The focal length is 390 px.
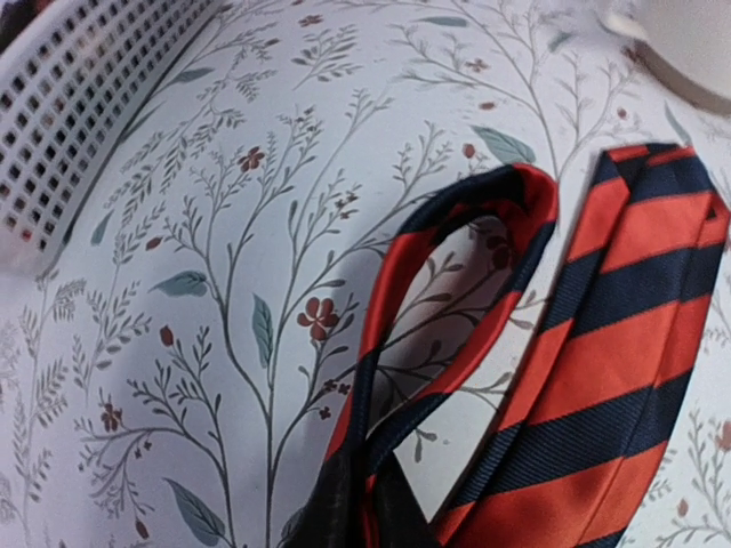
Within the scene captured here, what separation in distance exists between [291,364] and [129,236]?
116 mm

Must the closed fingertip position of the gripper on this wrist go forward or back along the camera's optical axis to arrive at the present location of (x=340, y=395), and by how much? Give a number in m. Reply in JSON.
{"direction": "forward", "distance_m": 0.034}

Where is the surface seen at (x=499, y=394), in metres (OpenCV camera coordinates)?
(0.045, 0.041, 0.118)

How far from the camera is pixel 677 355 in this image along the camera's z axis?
103 mm

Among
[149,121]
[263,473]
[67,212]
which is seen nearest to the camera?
[263,473]

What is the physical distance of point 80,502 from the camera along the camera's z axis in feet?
0.405

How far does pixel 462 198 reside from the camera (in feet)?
0.386

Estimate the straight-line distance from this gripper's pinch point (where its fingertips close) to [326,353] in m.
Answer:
0.048

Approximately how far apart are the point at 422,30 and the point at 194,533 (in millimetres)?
277

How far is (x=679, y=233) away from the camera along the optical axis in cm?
11.3

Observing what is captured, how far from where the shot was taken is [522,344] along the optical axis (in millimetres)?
123

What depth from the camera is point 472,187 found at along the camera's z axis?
0.116 meters

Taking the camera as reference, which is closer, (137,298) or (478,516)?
(478,516)

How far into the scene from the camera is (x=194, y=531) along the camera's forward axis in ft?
0.374

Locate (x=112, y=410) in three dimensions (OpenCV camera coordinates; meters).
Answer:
(-0.110, 0.063, 0.140)

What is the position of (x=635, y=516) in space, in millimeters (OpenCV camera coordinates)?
(91, 83, 89)

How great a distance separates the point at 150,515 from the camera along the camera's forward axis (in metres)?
0.118

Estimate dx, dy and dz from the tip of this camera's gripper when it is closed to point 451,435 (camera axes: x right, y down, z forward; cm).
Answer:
(2.8, 0.2, 2.2)

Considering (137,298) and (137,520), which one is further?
(137,298)

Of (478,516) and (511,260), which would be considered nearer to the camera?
(478,516)

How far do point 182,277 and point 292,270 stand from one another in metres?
0.053

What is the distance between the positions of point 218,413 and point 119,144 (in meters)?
0.193

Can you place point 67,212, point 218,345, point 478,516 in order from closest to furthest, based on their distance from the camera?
point 478,516 → point 218,345 → point 67,212

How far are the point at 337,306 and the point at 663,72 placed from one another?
21.4cm

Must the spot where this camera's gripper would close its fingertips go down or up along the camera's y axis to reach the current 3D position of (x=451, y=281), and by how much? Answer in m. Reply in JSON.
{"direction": "up", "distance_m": 0.047}

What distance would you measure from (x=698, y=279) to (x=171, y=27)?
0.327 metres

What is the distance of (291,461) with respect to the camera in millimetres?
121
